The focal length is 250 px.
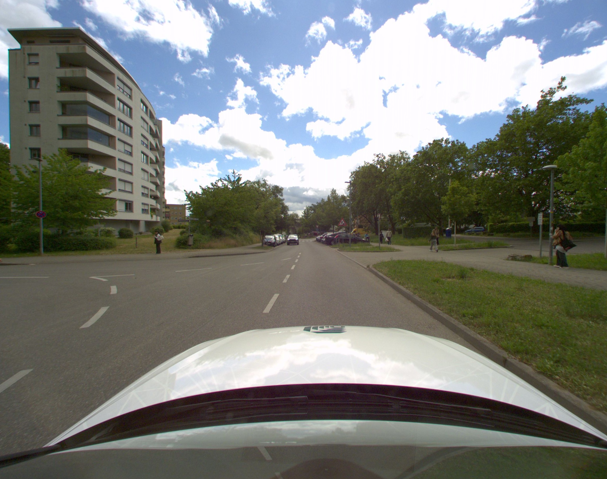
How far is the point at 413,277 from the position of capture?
7.09 metres

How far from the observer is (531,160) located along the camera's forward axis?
2111 centimetres

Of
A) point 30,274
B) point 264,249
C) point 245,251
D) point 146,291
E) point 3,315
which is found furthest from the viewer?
point 264,249

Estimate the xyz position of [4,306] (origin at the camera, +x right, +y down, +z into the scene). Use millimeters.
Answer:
(-6714, 1470, 6305)

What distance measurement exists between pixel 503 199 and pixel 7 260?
37739 mm

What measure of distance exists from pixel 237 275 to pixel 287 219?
51164 millimetres

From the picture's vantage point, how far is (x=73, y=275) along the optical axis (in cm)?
1062

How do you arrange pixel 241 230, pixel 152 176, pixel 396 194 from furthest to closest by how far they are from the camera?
1. pixel 152 176
2. pixel 241 230
3. pixel 396 194

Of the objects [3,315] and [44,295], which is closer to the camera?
[3,315]

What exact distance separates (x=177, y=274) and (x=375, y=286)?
770 centimetres

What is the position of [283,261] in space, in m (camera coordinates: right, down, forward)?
(-1.08, 1.18, 14.25)

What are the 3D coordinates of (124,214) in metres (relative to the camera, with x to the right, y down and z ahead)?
(-25.15, -3.56, 37.85)

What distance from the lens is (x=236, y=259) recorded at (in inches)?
637

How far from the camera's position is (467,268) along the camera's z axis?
8.63 metres

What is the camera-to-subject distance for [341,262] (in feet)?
42.2

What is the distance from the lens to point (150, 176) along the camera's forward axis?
161ft

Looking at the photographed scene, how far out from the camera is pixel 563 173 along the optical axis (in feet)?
32.5

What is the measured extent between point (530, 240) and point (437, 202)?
33.8ft

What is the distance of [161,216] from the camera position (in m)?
61.4

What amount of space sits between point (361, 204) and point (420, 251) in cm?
4036

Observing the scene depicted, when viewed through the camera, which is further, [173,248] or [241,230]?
[241,230]

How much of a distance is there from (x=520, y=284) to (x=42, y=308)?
10.8 meters

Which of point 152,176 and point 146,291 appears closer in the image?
point 146,291
